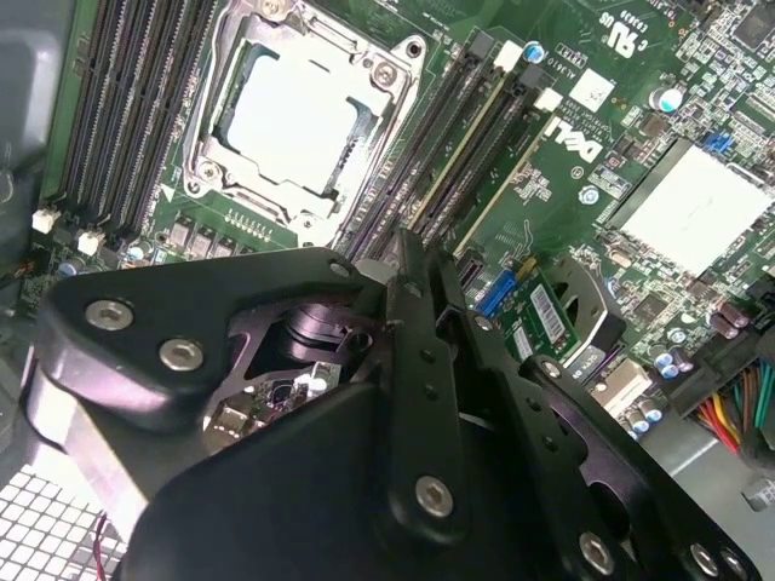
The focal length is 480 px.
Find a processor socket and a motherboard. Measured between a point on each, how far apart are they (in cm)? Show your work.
Processor socket: at (303, 103), depth ≈ 18.5 cm
Motherboard: at (579, 145), depth ≈ 19.3 cm
Difference in the image plane ≈ 11.1 cm
Depth difference = 19.3 - 18.5 = 0.8 cm
Straight-line distance = √(difference in the image plane² + depth difference²) = √(11.1² + 0.8²) = 11.1 cm
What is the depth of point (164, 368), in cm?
6.8
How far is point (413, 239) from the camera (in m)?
0.165
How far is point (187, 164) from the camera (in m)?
0.203
